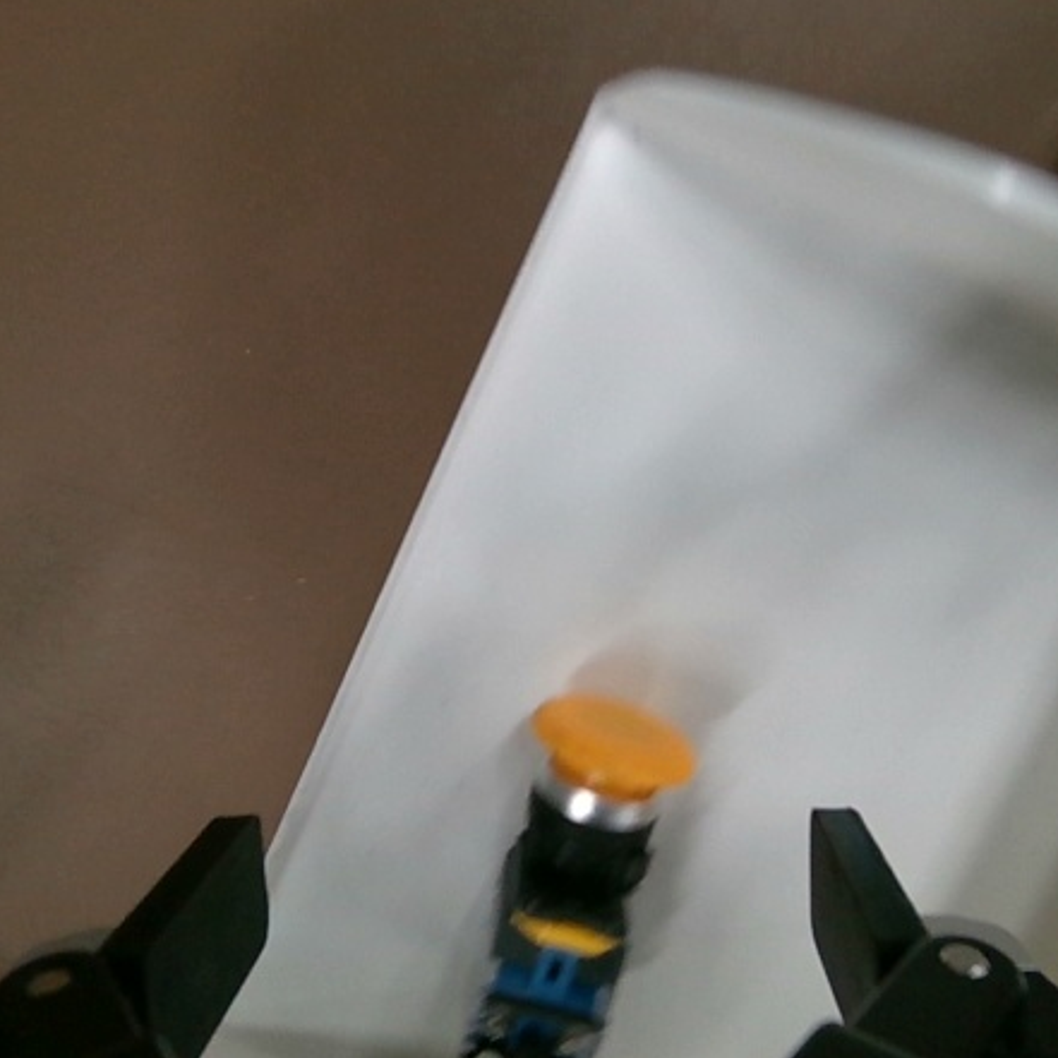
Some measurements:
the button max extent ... 0.043 meters
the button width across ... 0.025 meters
